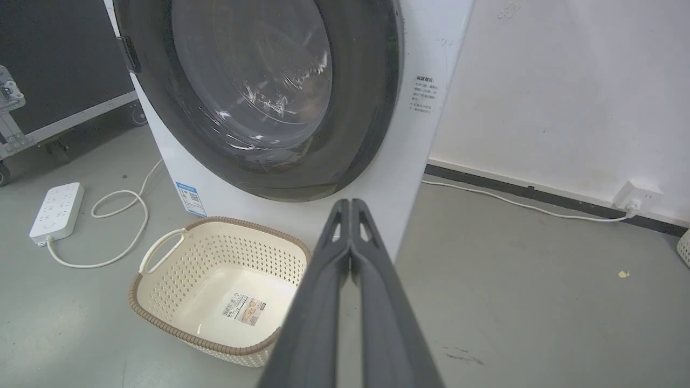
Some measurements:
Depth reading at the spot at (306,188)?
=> Depth: 470 millimeters.
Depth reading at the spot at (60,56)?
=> Depth: 826 millimeters.
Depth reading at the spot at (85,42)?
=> Depth: 885 millimeters.
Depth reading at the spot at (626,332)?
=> Depth: 579 millimeters.
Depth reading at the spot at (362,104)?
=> Depth: 343 millimeters.
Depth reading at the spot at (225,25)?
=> Depth: 425 millimeters.
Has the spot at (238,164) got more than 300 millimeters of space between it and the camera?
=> Yep.
